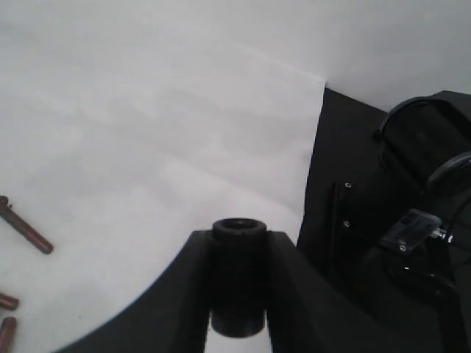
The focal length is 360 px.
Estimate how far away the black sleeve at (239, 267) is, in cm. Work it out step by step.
Physical size ≈ 3.5 cm
Edge pixels: (239, 218), (239, 337)
Size in pixels = 337 - 218 = 119 px
Depth = focal length * physical size / size in pixels = 360 * 3.5 / 119 = 10.6 cm
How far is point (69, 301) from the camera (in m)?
0.301
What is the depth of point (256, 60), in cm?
67.0
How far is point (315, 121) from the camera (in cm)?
59.1
